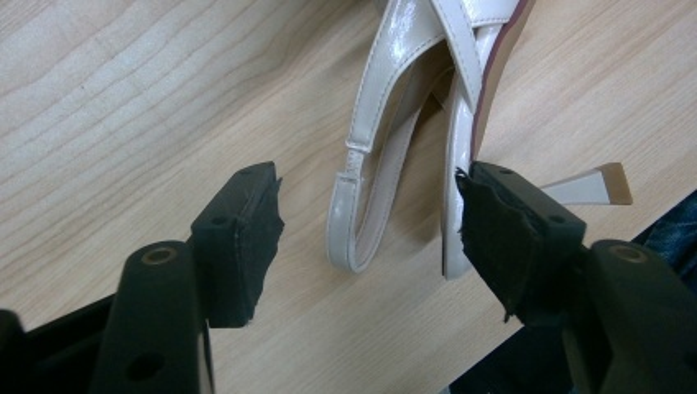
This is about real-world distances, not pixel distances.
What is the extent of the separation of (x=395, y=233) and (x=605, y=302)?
0.118 m

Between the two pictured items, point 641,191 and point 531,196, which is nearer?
point 531,196

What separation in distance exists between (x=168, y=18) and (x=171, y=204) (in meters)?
0.083

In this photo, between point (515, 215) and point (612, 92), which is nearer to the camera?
point (515, 215)

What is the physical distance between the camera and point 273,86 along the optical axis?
0.164m

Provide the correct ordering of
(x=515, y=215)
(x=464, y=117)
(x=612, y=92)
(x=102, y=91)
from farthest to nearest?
1. (x=612, y=92)
2. (x=102, y=91)
3. (x=464, y=117)
4. (x=515, y=215)

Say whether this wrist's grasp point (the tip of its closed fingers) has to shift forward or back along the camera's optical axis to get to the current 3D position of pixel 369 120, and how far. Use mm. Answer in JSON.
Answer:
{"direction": "forward", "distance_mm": 19}

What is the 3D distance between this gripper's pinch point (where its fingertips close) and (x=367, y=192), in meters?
0.067

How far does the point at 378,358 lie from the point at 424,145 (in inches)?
4.45

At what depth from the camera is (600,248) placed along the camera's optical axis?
73mm

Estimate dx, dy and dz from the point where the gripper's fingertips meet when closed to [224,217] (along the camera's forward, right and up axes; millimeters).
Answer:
(-28, -33, -9)

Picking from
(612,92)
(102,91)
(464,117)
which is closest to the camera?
(464,117)

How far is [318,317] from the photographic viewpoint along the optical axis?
0.181 metres

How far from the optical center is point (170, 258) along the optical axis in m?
0.073

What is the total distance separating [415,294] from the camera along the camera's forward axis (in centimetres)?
18.5

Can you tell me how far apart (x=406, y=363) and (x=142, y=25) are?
20.7cm

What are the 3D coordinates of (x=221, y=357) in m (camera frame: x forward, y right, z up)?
(0.178, -0.064, -0.080)

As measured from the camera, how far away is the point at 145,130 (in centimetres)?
16.0

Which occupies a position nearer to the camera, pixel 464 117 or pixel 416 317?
pixel 464 117

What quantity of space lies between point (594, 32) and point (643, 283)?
0.544ft

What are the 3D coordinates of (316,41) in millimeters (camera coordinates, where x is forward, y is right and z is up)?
(164, -15, 72)

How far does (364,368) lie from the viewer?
0.187 meters

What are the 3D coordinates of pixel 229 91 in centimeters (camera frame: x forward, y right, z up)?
(16.2, -5.4, 4.8)

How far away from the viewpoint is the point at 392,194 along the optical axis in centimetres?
17.6

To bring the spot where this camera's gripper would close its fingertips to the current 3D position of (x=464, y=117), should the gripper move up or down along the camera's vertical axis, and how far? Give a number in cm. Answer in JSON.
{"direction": "up", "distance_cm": 2.3}

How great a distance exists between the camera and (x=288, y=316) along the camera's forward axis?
179 mm
